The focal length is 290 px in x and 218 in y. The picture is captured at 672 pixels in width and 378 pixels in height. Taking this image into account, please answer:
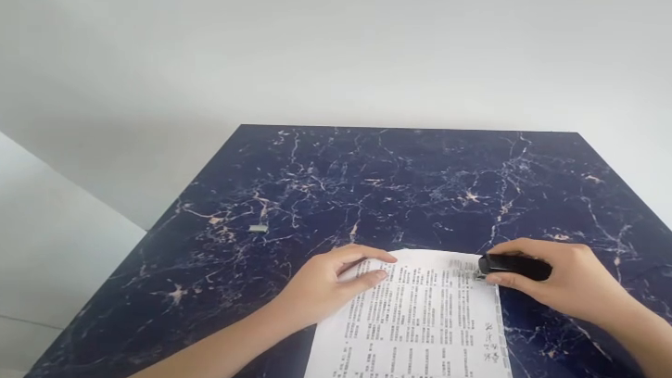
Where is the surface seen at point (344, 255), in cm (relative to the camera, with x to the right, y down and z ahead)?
(0.8, 9.6, 31.2)

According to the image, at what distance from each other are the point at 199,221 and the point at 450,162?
1.510 feet

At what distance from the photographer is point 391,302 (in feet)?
0.995

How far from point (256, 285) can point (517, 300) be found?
33.0cm

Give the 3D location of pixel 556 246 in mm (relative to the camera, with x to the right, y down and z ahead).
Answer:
(211, 68, 231)

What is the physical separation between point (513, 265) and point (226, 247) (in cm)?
38.6

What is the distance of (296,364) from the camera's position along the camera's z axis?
0.270 metres

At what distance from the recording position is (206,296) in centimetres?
37.2

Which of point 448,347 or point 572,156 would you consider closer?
point 448,347

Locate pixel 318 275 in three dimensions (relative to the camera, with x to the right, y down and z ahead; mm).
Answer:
(-19, 119, 297)

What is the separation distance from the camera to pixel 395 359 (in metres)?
0.252

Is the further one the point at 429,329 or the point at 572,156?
the point at 572,156

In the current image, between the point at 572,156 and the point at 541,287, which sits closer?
the point at 541,287

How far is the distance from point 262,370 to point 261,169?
1.477 ft

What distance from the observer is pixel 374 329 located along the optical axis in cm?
28.3

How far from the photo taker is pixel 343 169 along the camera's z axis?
1.929 ft

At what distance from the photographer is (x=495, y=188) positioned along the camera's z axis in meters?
0.484

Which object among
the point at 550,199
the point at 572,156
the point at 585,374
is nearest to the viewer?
the point at 585,374

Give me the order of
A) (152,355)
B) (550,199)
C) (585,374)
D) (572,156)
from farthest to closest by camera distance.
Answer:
(572,156)
(550,199)
(152,355)
(585,374)

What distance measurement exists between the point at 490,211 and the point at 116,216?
1030 millimetres

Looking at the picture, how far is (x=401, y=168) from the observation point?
1.879 ft

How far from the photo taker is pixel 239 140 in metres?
0.725

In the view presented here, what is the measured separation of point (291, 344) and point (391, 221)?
255mm
